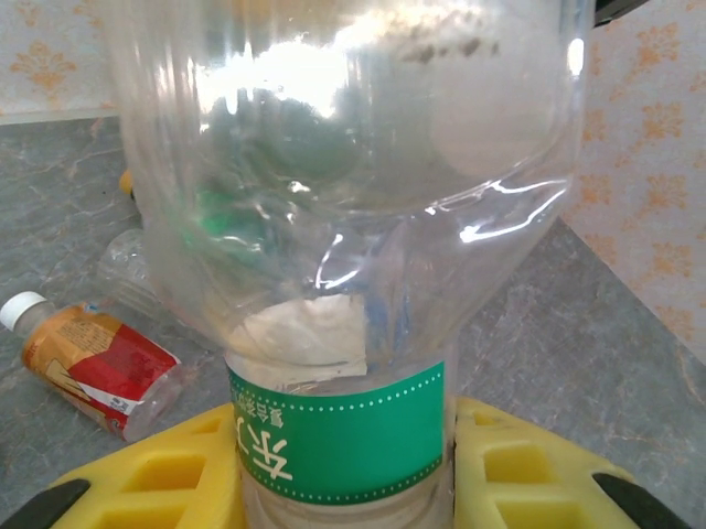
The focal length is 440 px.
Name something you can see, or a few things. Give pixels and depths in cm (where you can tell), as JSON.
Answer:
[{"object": "walls", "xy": [652, 164], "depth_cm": 58.6}, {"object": "clear bottle", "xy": [343, 222]}, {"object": "table", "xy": [574, 331], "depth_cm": 50.8}]

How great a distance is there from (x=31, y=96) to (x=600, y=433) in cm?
71.3

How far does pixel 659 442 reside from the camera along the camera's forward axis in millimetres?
444

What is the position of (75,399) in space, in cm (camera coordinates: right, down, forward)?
(-17.9, 8.8, 28.3)

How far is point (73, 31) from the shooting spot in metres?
0.462

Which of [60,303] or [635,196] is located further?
[635,196]

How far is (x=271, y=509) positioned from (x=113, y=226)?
0.422 meters

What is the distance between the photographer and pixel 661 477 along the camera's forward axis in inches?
16.49

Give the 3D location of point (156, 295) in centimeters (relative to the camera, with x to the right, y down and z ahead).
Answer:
(-14.8, 2.4, 33.4)

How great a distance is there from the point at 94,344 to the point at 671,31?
0.709 meters

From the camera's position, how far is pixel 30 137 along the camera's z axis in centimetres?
45.7

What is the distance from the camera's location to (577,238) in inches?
24.61

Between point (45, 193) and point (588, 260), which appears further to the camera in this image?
point (588, 260)

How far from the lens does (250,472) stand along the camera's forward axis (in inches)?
2.63

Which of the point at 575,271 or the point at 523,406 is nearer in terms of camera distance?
the point at 523,406

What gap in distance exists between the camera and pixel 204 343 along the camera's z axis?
0.372 m

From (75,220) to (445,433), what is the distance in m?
0.444

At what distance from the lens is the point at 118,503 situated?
0.058 meters
